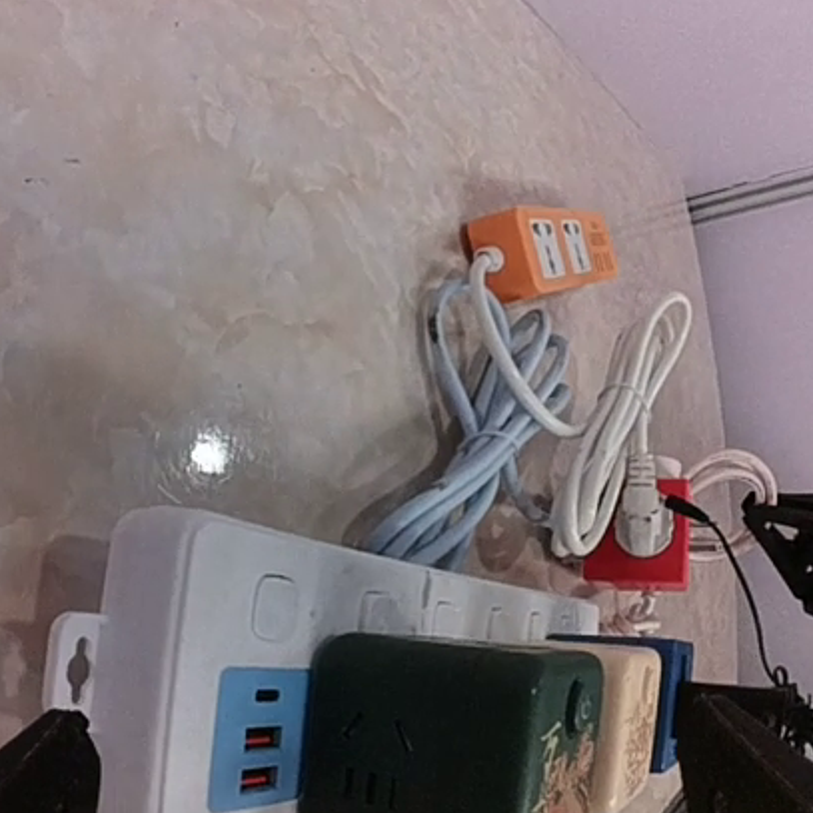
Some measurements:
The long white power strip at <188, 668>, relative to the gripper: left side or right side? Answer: Left, no doubt.
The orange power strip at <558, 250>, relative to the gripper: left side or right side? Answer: Right, no doubt.
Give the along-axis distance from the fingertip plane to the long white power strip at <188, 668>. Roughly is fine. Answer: The long white power strip at <188, 668> is 3 centimetres ahead.
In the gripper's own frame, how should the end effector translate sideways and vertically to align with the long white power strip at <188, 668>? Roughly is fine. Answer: To line the gripper up with the long white power strip at <188, 668> in its own frame, it should move 4 centimetres left and 2 centimetres down.
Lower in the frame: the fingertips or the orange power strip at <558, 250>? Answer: In the frame, the fingertips appear lower than the orange power strip at <558, 250>.
